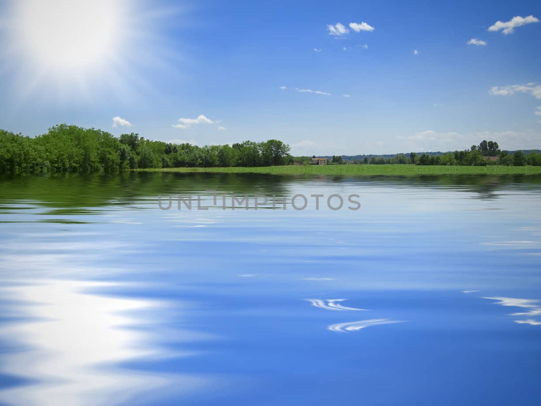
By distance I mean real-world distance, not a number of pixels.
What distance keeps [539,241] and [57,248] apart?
11.0m

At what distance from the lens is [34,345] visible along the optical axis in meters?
4.95

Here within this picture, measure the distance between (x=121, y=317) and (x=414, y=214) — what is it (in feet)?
48.5

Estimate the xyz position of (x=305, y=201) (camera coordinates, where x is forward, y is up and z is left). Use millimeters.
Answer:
(26274, 80, -1819)

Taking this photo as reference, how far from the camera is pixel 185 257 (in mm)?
9818

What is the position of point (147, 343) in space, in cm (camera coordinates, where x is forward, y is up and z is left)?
(500, -141, 123)

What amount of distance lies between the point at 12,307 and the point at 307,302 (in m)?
3.74

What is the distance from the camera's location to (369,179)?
77.1 meters

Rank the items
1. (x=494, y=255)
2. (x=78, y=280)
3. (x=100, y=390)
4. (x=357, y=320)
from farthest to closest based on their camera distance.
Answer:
(x=494, y=255), (x=78, y=280), (x=357, y=320), (x=100, y=390)

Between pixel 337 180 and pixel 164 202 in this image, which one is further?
pixel 337 180

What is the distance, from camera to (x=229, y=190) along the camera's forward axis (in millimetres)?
37365

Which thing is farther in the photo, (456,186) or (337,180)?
(337,180)

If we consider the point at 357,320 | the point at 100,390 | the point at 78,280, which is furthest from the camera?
the point at 78,280

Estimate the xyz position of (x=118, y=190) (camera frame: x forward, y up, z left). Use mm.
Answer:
(37711, 914, 11546)

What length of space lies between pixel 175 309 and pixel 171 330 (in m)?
0.80

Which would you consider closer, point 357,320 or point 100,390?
point 100,390

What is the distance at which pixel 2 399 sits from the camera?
385 centimetres

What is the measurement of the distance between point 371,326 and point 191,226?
10234 mm

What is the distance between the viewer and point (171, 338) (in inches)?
202

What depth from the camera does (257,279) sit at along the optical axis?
307 inches

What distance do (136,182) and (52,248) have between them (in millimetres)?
49112

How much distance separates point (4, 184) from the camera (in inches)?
1845

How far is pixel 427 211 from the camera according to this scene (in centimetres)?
2020
